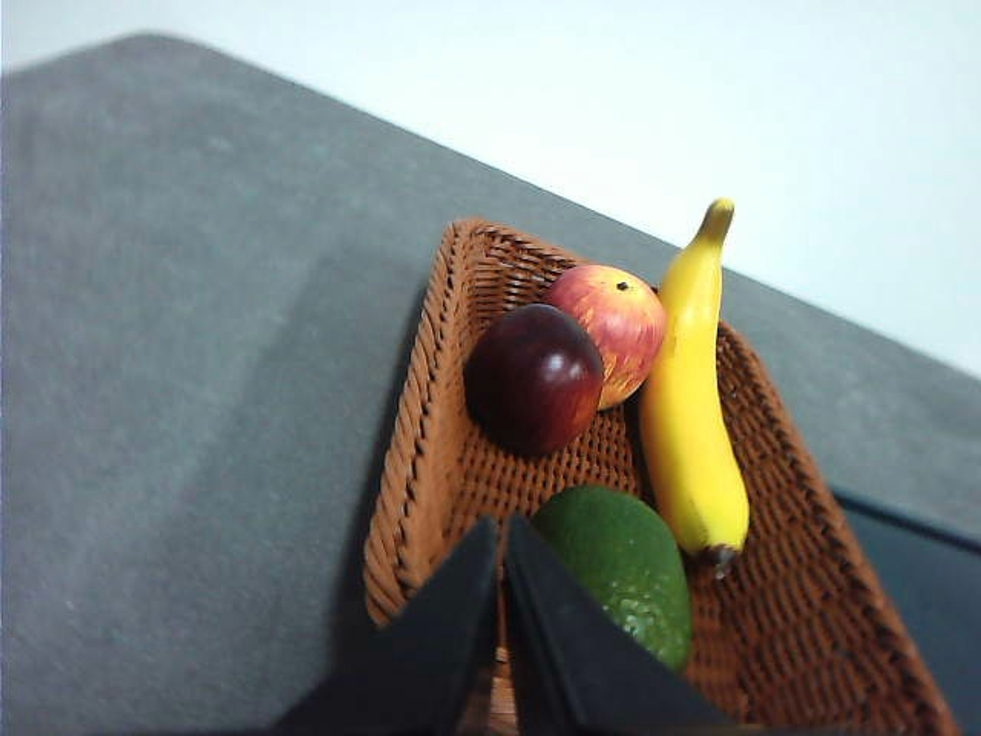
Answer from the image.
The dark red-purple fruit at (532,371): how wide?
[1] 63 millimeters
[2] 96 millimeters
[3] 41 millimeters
[1]

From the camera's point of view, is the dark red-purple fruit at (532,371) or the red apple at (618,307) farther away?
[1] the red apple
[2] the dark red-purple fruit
[1]

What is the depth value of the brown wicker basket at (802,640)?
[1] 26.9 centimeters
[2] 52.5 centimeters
[1]

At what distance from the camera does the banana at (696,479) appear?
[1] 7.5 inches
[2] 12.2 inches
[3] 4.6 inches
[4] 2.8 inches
[2]

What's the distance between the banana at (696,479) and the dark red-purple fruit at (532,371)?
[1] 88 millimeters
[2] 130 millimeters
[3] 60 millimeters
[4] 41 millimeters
[1]

